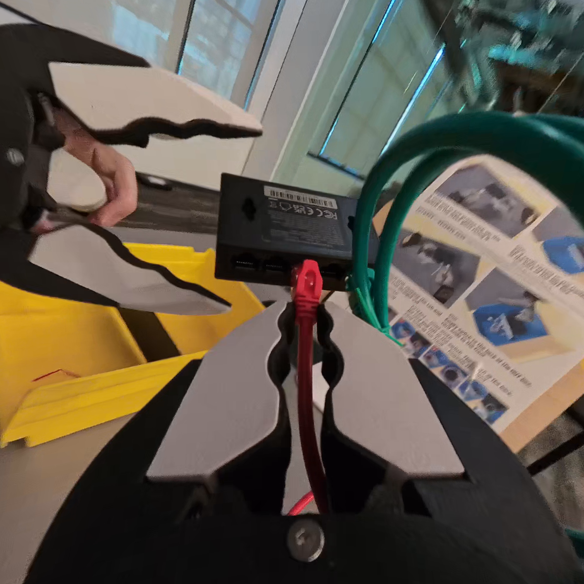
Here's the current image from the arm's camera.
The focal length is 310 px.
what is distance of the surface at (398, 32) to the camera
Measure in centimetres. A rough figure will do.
403 centimetres

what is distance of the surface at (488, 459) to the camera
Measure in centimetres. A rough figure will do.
6 centimetres

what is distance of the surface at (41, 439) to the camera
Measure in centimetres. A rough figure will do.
29 centimetres

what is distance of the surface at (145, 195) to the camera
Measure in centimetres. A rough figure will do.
275 centimetres

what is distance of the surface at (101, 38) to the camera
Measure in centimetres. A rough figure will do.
235 centimetres

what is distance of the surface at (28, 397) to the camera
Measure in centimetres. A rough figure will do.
24 centimetres

